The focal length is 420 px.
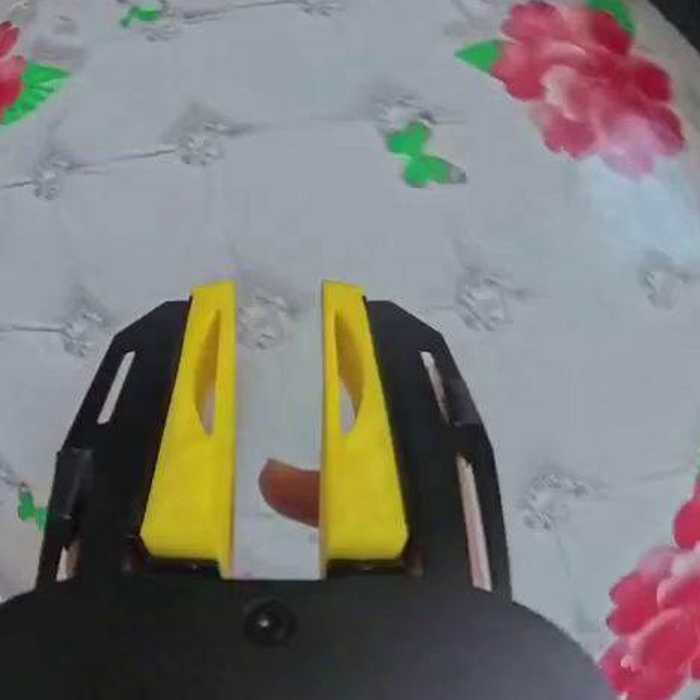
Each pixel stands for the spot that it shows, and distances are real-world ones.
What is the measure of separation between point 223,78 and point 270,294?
14.5 cm

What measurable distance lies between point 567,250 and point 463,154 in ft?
0.258

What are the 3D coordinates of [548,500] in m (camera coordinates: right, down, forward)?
(0.111, 0.083, 0.216)

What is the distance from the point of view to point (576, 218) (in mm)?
217

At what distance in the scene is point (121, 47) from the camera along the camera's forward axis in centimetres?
21.8

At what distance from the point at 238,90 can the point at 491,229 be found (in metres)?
0.172

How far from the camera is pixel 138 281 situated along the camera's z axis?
0.714 ft

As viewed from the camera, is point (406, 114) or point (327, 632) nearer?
point (327, 632)

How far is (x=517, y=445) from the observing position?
8.52 inches

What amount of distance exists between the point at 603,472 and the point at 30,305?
364mm

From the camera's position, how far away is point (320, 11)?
21.9cm

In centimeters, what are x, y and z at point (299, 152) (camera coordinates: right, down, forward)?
(-2.6, -11.1, 21.8)

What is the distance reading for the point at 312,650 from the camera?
0.046 m

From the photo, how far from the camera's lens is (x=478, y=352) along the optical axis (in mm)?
217

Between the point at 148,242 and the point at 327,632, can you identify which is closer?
the point at 327,632

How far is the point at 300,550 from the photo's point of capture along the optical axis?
8.53 inches

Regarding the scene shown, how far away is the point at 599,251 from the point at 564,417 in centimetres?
9.2

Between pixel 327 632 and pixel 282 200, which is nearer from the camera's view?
pixel 327 632

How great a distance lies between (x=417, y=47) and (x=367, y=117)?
0.207 ft

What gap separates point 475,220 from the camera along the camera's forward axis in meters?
0.218

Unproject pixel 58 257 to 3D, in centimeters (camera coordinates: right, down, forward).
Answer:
(-18.4, -5.6, 21.7)
